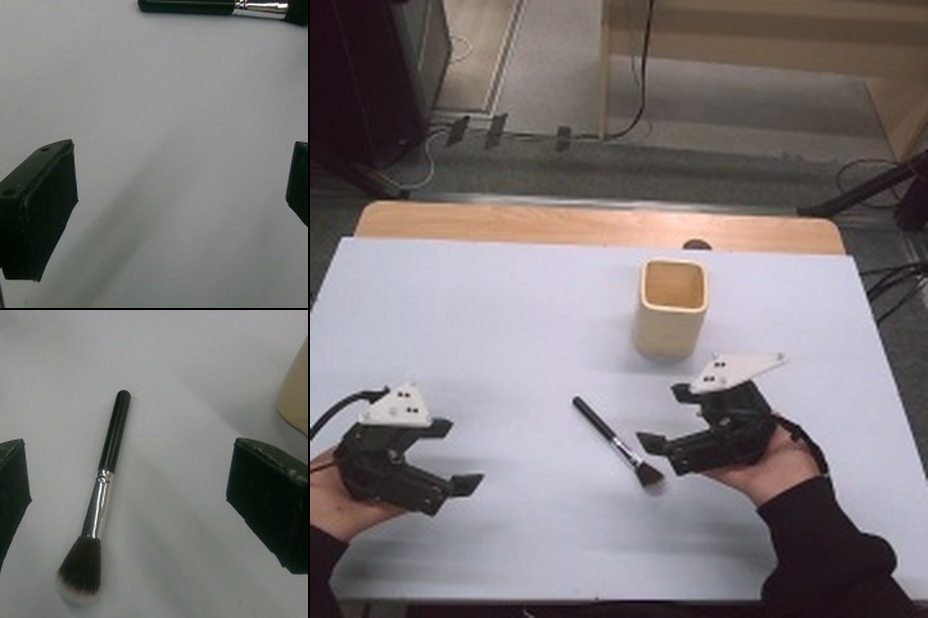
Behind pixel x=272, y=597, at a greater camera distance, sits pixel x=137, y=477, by 3.4 centimeters.
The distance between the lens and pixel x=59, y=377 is 24.2 centimeters.
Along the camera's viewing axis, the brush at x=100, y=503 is 18.0 centimeters out.
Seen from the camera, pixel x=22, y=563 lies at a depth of 16.4 centimeters.
